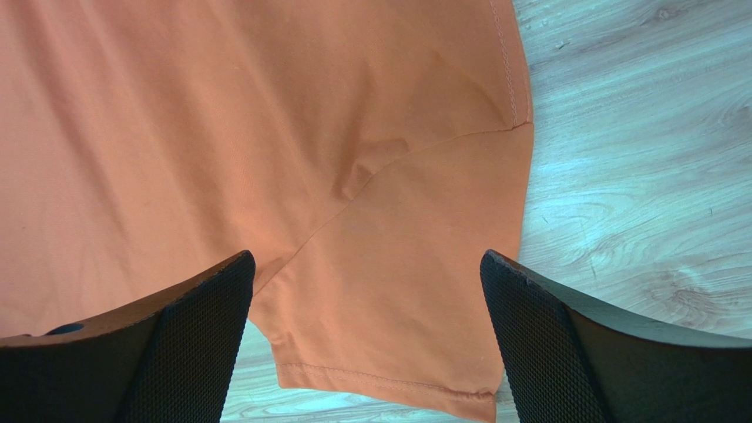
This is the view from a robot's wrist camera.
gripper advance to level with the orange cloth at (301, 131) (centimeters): 8.9
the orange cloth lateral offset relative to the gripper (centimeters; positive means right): -3.9
